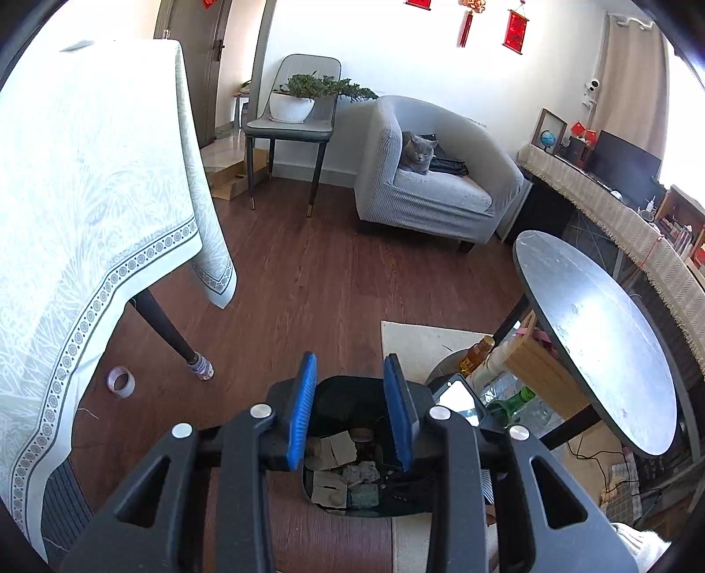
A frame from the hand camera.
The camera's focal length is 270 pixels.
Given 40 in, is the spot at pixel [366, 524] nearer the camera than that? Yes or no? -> yes
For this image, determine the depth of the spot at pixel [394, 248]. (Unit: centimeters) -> Looks like 123.9 cm.
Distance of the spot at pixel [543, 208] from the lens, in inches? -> Around 54.1 in.
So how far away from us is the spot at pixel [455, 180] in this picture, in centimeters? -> The camera is 109.0 cm from the spot at pixel [455, 180].
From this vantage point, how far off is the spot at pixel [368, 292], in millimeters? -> 993 mm.
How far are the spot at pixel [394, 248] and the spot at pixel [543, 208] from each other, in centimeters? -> Looks like 111.4 cm.
